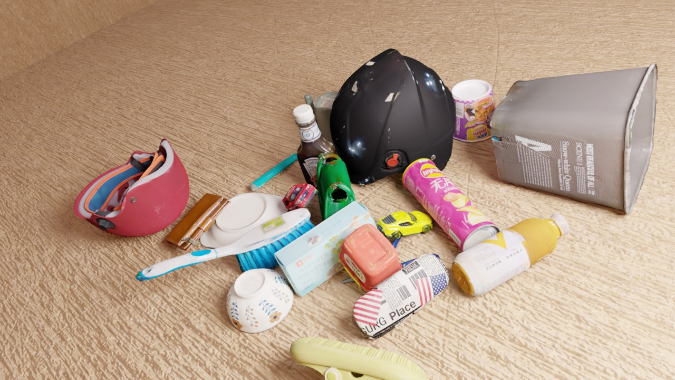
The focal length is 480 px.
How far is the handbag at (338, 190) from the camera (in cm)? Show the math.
Edge pixels: (328, 152), (338, 211)
Physical size parallel to the image plane ~ 11.2 cm
Apparent size = sqrt((338 - 328)**2 + (211 - 152)**2) = 60 px
Depth = focal length * physical size / apparent size = 480 * 11.2 / 60 = 89.6 cm
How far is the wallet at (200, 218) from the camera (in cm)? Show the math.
Edge pixels: (221, 196), (177, 247)
Physical size parallel to the image plane ~ 13.5 cm
Apparent size = sqrt((221 - 177)**2 + (247 - 196)**2) = 67 px
Depth = focal length * physical size / apparent size = 480 * 13.5 / 67 = 96.7 cm
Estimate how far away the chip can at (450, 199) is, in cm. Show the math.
Edge pixels: (408, 165), (482, 241)
Physical size parallel to the image plane ~ 18.5 cm
Apparent size = sqrt((482 - 408)**2 + (241 - 165)**2) = 106 px
Depth = focal length * physical size / apparent size = 480 * 18.5 / 106 = 83.8 cm
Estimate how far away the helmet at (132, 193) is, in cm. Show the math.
Edge pixels: (76, 215), (173, 149)
Physical size parallel to the image plane ~ 24.9 cm
Apparent size = sqrt((173 - 76)**2 + (215 - 149)**2) = 117 px
Depth = focal length * physical size / apparent size = 480 * 24.9 / 117 = 102.2 cm
